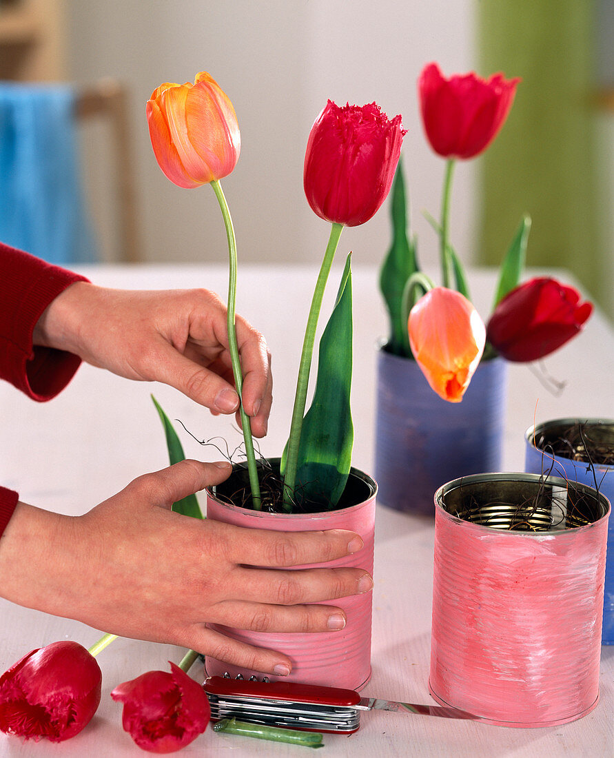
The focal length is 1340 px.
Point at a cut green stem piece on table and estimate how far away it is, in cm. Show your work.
Position in the image: (269, 733)
Edge pixels: (213, 725), (323, 741)
Apparent size = √((323 − 213)² + (741 − 725)²) = 111 px
True size ≈ 6.2 cm
Distance from the camera = focal length × true size ÷ apparent size = 1340 × 6.2 ÷ 111 = 74.8 cm
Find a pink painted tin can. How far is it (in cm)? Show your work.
Position in the image: (517, 599)
Edge pixels: (515, 726), (520, 474)
Apparent size = √((520 − 515)² + (726 − 474)²) = 252 px
True size ≈ 14.2 cm
Distance from the camera = focal length × true size ÷ apparent size = 1340 × 14.2 ÷ 252 = 75.5 cm
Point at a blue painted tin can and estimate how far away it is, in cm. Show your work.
Position in the image: (434, 432)
Edge pixels: (378, 500), (499, 357)
Apparent size = √((499 − 378)² + (500 − 357)²) = 187 px
True size ≈ 14.4 cm
Distance from the camera = focal length × true size ÷ apparent size = 1340 × 14.4 ÷ 187 = 103.2 cm
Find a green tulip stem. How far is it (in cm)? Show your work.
Position in the image: (233, 342)
Edge pixels: (215, 179), (254, 508)
Apparent size = √((254 − 215)² + (508 − 179)²) = 331 px
True size ≈ 19.5 cm
Distance from the camera = focal length × true size ÷ apparent size = 1340 × 19.5 ÷ 331 = 78.9 cm
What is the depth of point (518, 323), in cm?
98.4
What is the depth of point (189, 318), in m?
0.93
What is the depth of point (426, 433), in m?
1.03
